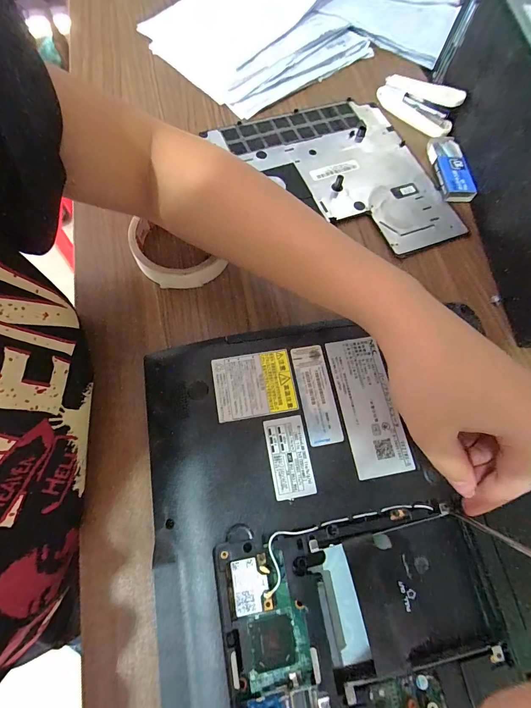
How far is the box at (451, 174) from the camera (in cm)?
34.1
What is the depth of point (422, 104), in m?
0.35
